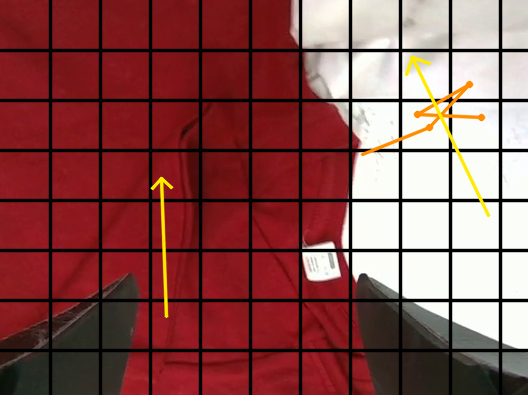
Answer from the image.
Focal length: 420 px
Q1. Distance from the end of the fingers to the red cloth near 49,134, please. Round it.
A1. Approximately 16 centimetres

